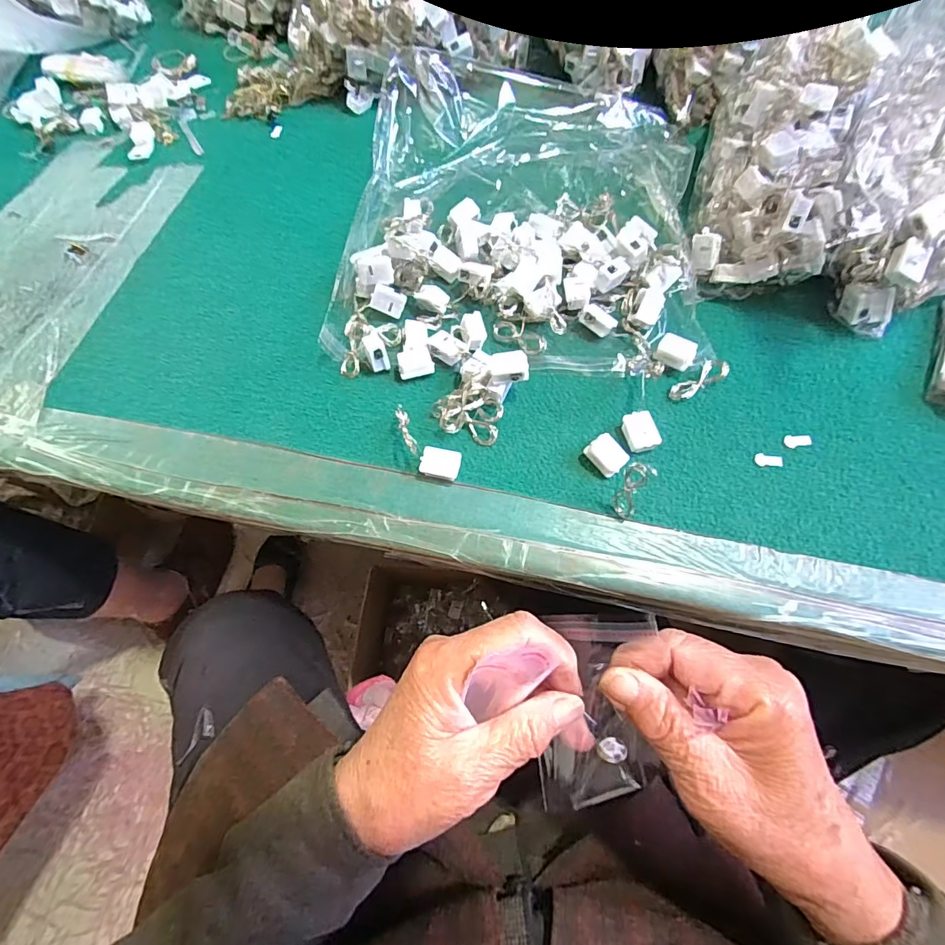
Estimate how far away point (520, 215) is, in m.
0.380
